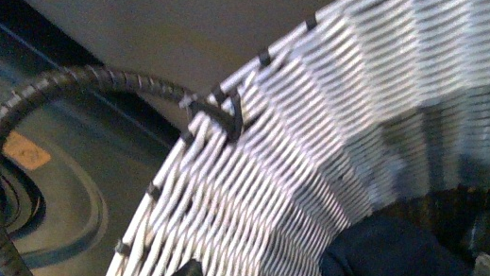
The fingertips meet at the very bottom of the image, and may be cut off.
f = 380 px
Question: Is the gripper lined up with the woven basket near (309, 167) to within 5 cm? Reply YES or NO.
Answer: NO

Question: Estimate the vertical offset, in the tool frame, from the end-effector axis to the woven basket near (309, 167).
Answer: down by 7.4 cm

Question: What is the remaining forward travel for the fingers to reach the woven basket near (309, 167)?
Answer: 19.4 cm

